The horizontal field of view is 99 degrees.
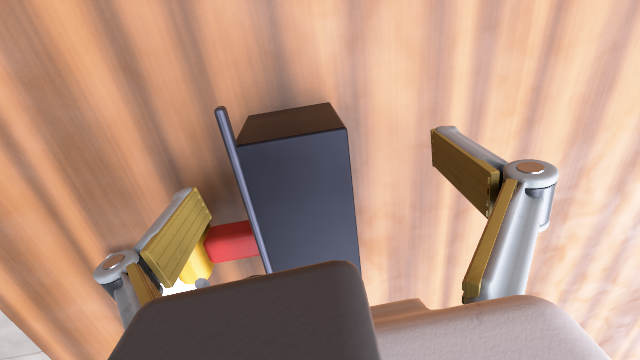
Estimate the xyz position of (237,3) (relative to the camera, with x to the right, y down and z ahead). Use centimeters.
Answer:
(-4.9, -10.6, 16.6)

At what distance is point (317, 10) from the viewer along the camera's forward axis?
0.172m

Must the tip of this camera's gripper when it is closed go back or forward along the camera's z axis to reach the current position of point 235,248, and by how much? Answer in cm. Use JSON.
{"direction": "forward", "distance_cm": 1.9}

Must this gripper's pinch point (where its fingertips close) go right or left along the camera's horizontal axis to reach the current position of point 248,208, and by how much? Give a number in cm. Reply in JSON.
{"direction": "left", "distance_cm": 3.6}

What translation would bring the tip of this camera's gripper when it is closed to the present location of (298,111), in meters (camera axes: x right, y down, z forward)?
(-0.011, -0.043, 0.012)

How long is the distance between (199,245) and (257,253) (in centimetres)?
3.9

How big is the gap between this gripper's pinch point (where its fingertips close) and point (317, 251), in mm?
48

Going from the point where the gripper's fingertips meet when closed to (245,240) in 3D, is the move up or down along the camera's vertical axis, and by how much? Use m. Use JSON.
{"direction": "down", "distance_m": 0.044}

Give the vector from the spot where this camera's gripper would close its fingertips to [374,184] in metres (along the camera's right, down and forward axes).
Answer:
(0.050, 0.007, 0.061)

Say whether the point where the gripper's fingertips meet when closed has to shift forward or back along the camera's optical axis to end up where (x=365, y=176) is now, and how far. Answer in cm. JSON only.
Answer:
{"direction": "forward", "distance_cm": 5.6}

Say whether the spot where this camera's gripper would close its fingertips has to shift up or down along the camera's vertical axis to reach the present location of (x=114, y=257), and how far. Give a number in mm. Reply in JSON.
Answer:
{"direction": "down", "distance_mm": 37}

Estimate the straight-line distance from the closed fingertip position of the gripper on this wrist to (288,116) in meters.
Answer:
0.041

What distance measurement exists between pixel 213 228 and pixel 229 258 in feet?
0.081

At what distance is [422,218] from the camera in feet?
0.837

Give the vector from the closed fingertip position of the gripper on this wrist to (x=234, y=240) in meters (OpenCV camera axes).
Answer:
(-0.055, 0.044, 0.017)

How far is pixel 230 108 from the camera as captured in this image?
193 millimetres

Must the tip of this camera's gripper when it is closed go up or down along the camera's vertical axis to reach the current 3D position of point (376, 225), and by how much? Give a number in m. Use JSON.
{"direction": "down", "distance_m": 0.045}

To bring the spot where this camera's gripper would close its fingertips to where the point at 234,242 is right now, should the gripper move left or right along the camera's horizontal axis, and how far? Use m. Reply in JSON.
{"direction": "left", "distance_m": 0.055}

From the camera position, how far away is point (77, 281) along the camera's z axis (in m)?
0.248

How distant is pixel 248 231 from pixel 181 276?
2.10 inches
